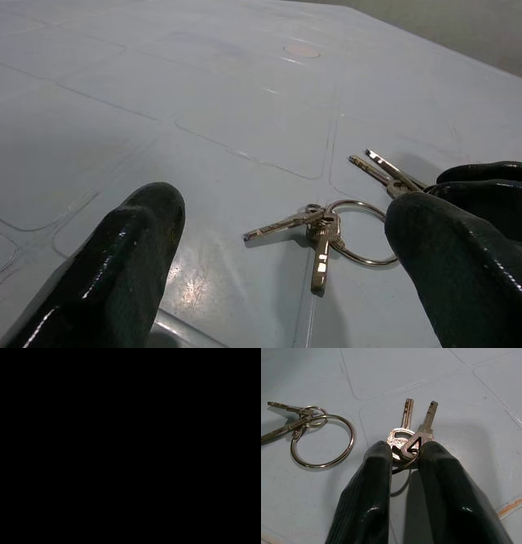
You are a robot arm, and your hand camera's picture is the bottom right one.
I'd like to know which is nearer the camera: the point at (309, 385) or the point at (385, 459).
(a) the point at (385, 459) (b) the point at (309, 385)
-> a
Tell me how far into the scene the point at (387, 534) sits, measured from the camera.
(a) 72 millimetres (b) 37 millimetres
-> a
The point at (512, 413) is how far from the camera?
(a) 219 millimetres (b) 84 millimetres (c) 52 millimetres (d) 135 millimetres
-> d
